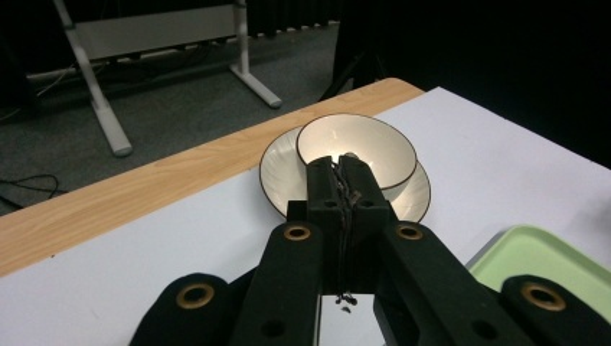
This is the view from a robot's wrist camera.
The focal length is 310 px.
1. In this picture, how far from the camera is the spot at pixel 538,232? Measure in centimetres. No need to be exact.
about 32 centimeters
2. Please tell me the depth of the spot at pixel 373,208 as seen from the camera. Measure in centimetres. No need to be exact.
about 8 centimeters
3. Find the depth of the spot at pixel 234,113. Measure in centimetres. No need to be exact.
about 159 centimeters
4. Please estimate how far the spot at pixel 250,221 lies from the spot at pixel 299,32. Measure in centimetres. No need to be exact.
about 247 centimeters
